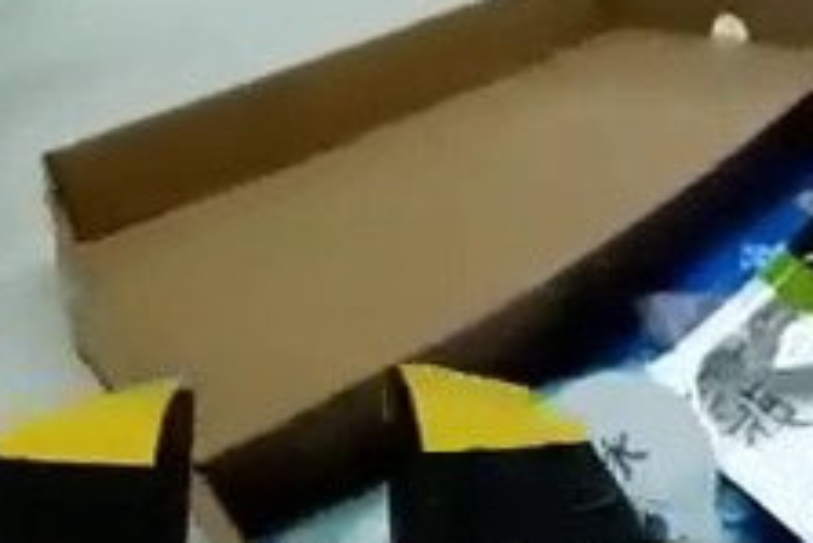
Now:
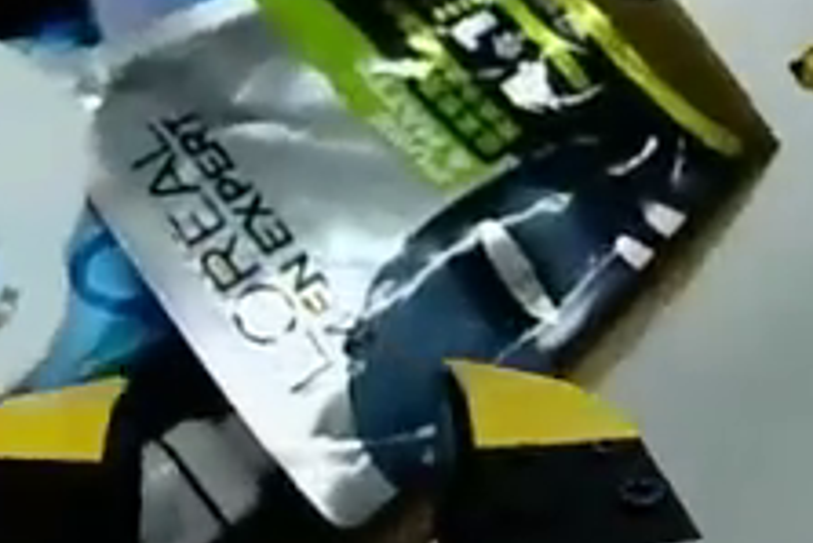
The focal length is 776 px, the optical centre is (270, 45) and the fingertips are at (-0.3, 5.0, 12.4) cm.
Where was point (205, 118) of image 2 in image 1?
[766, 383]
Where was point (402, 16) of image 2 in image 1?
out of view
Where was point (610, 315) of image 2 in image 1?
out of view
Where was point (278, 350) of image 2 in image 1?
out of view
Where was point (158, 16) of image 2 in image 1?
[705, 316]
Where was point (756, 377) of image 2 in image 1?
out of view
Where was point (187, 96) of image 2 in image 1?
[747, 371]
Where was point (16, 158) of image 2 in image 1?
[665, 449]
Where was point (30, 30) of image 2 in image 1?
[622, 352]
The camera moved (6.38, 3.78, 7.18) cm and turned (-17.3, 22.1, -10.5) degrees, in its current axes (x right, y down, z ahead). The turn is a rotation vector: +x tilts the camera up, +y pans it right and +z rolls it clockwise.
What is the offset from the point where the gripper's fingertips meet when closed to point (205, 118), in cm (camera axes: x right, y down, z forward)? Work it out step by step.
In image 1: (766, 383)
Lens distortion: too large to triangulate
Depth by eye ≈ 16.9 cm
Right of the camera = (x - centre x) × depth / focal length = (205 - 270) × 16.9 / 776 = -1.4 cm
Down from the camera = (y - centre y) × depth / focal length = (118 - 45) × 16.9 / 776 = 1.6 cm
Offset = (right, down, depth) - fingertips = (-1.4, 1.6, 16.9) - (-0.3, 5.0, 12.4) = (-1.1, -3.4, 4.5) cm
Between the fingers? no
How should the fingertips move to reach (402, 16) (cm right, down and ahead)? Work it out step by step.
In image 1: out of view, so can't triangulate
Depth by eye ≈ 20.4 cm
Right of the camera = (x - centre x) × depth / focal length = (402 - 270) × 20.4 / 776 = 3.5 cm
Down from the camera = (y - centre y) × depth / focal length = (16 - 45) × 20.4 / 776 = -0.8 cm
Offset = (right, down, depth) - fingertips = (3.5, -0.8, 20.4) - (-0.3, 5.0, 12.4) = (3.8, -5.8, 8.0) cm
Between the fingers? no
